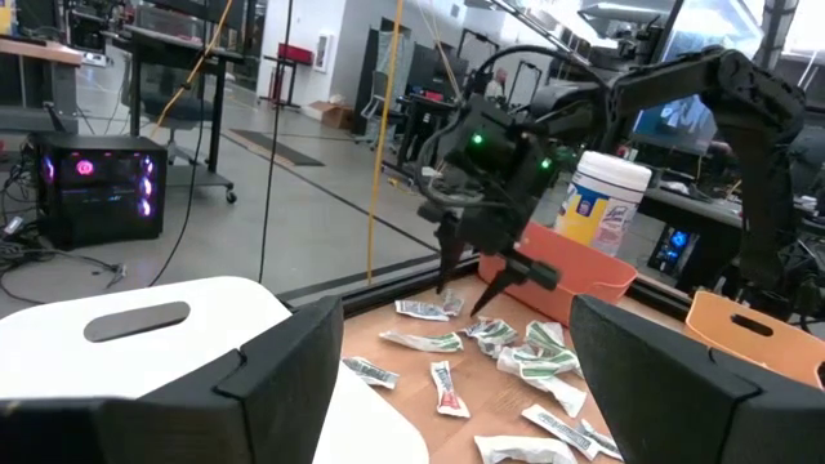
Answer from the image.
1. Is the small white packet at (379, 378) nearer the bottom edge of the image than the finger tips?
Yes
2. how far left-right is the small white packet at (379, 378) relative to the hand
4 centimetres to the left
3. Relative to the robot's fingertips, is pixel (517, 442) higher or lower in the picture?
Lower
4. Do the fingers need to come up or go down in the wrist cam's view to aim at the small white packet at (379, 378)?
Down
